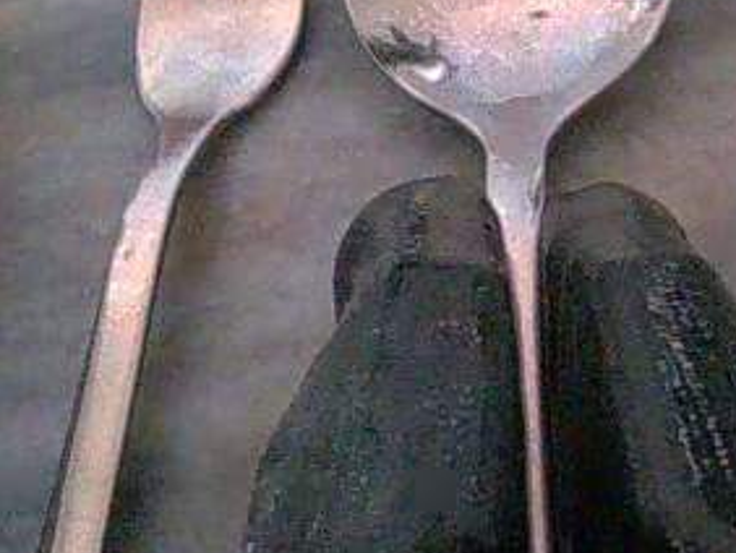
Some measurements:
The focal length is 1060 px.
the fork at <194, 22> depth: 12.8 cm.
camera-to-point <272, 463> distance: 7.1 cm.
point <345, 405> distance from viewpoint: 6.9 cm.
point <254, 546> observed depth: 6.5 cm.
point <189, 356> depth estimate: 10.5 cm.
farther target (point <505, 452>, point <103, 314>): Point <103, 314>.
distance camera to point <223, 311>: 10.7 cm.
